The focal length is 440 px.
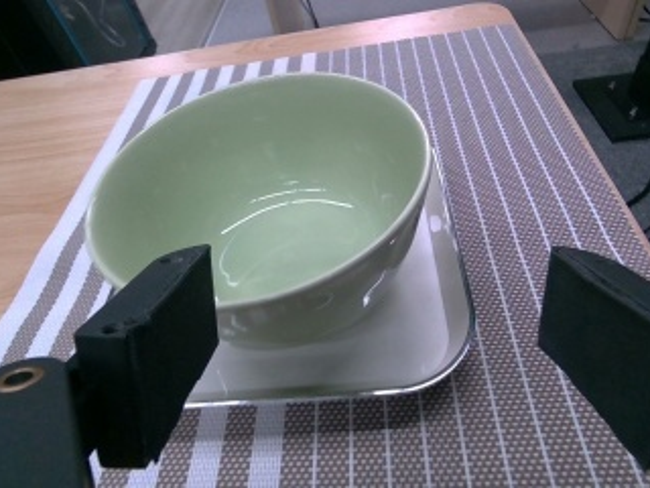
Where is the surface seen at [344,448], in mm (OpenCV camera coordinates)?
(7, 72, 155)

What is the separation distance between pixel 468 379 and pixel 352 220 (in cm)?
8.4

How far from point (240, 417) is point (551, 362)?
0.119 metres

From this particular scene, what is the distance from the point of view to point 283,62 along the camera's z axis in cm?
35.3

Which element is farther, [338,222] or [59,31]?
[59,31]

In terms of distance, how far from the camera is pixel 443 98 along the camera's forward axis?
28.1 centimetres

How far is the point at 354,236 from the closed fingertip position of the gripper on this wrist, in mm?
89

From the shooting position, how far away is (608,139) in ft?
3.873

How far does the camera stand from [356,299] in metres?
0.149

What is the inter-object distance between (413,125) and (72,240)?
205mm

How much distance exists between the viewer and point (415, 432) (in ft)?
0.504

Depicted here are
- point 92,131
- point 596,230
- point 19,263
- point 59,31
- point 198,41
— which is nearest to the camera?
point 596,230

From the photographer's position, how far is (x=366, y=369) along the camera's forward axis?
6.67 inches

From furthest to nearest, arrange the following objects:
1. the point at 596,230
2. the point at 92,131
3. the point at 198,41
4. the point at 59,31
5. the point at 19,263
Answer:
the point at 198,41 > the point at 59,31 > the point at 92,131 > the point at 19,263 > the point at 596,230

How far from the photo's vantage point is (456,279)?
17.5 centimetres

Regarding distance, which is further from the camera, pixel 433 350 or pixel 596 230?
pixel 596 230

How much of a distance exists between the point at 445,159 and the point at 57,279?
21.9 cm

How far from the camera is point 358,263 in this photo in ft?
0.402

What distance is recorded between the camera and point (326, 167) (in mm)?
208

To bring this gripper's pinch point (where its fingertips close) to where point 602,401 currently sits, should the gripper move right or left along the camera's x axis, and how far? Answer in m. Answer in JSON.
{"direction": "right", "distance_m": 0.035}

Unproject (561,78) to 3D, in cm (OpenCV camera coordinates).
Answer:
(77.0, -53.8, 139.6)

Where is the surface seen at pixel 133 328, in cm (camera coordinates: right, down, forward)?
(-2.8, 1.2, 6.4)

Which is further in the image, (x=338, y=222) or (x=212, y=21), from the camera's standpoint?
(x=212, y=21)

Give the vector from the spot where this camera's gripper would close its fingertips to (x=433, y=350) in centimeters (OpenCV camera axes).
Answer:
(2.8, 3.4, 5.5)

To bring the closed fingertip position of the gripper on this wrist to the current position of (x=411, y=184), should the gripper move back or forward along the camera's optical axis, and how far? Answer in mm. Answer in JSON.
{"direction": "forward", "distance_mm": 52}

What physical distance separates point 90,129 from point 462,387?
32.1 centimetres

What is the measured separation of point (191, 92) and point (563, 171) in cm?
27.2
